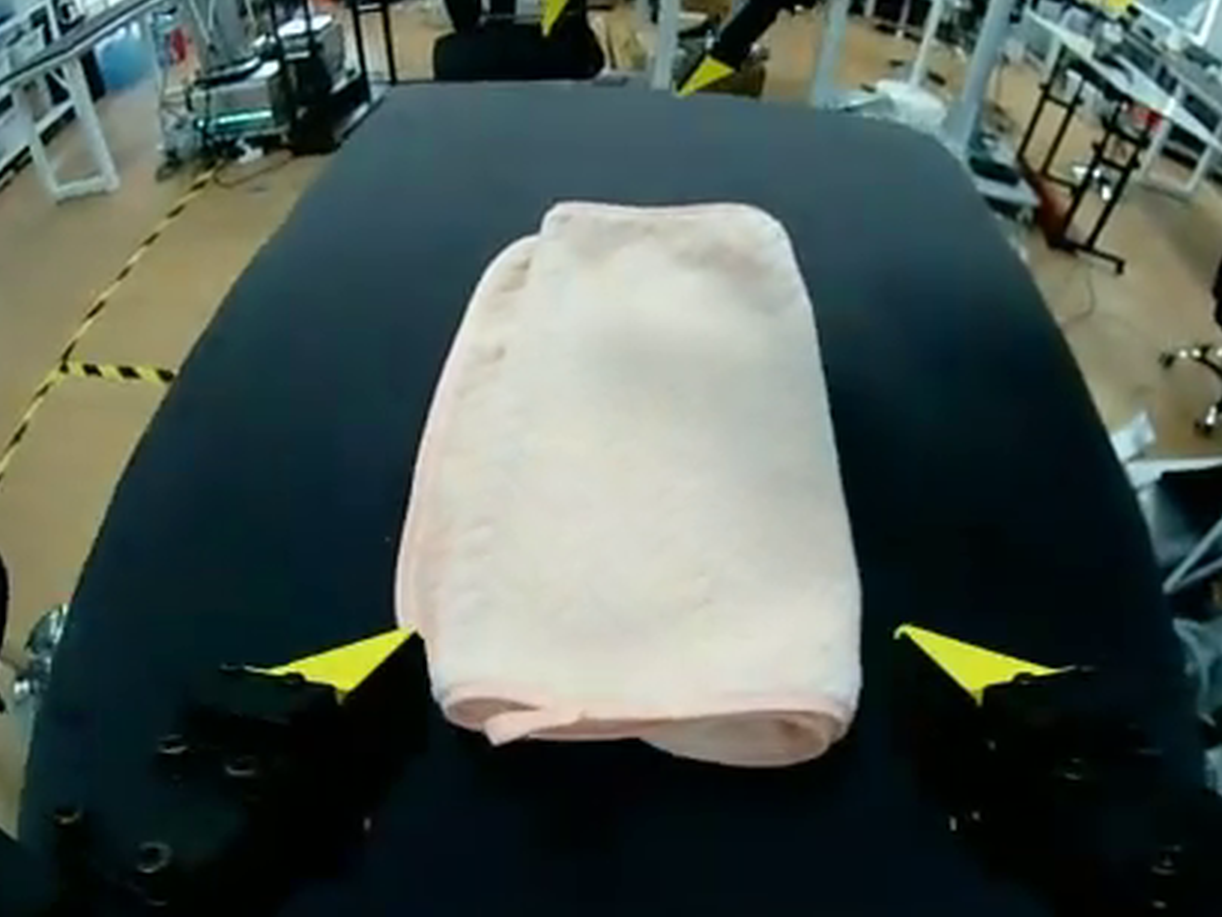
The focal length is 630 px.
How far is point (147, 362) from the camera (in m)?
1.251
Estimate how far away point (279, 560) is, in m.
0.279
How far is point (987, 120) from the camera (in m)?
2.415
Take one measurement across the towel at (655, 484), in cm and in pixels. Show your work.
Real size ≈ 21.5 cm
Edges: (412, 480), (839, 488)
Size in pixels = √((839 - 412)² + (488 - 480)²) = 427 px
